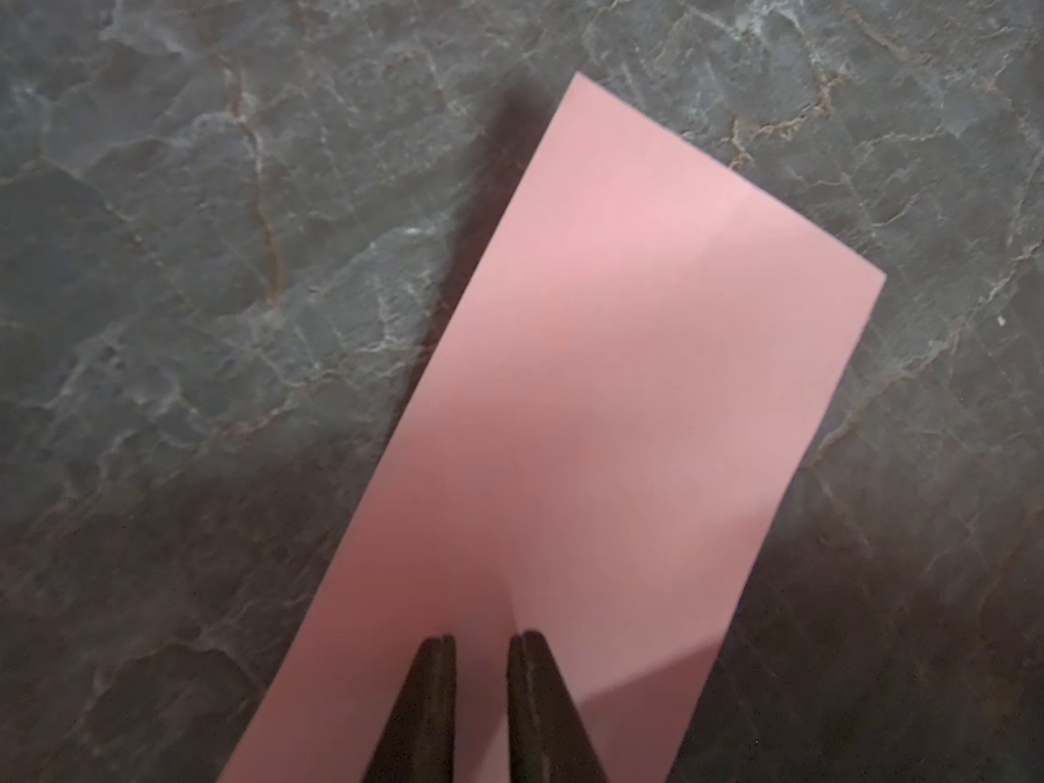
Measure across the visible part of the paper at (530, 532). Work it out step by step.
Real size: about 7.7 cm
Edge pixels: (383, 458), (724, 631)
Size in pixels = sqrt((724 - 383)^2 + (631 - 458)^2) = 382 px
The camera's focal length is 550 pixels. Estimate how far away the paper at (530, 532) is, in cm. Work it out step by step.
Distance from the camera = focal length * real size / size in pixels = 550 * 7.7 / 382 = 11.1 cm
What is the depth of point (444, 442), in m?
0.103
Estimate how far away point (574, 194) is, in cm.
11.1
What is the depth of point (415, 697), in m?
0.078
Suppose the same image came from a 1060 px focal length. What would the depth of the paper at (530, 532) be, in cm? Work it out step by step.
Distance from the camera = focal length * real size / size in pixels = 1060 * 7.7 / 382 = 21.4 cm
